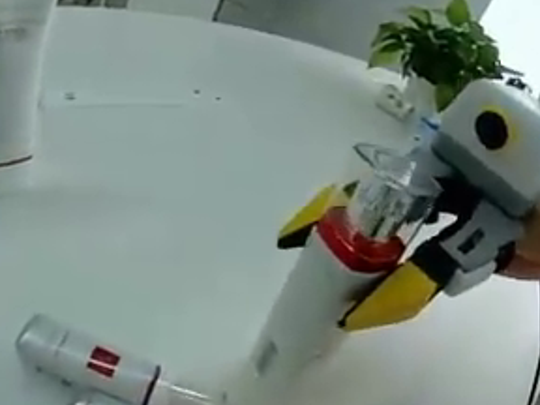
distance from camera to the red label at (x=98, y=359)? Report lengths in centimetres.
18.4 centimetres.
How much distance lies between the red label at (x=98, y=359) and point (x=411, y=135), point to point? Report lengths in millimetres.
850 millimetres.
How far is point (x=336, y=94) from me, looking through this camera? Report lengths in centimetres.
89.5 centimetres.
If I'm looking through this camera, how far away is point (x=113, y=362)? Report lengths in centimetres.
18.6 centimetres.
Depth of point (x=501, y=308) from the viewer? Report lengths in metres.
0.444 metres.
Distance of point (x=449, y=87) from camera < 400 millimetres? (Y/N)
N.
